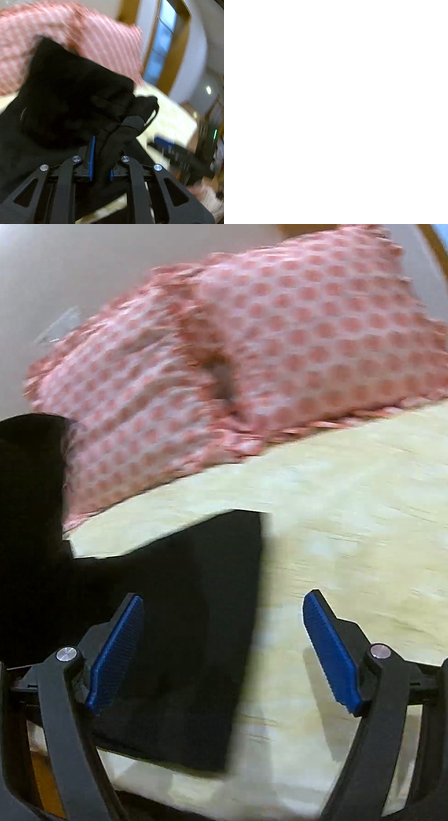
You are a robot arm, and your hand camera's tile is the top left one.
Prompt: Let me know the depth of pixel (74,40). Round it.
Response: approximately 41 cm

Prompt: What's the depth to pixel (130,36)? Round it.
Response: approximately 47 cm

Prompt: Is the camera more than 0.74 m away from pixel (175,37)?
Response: yes

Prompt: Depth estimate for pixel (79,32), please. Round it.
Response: approximately 39 cm

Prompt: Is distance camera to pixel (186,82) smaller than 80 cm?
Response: no

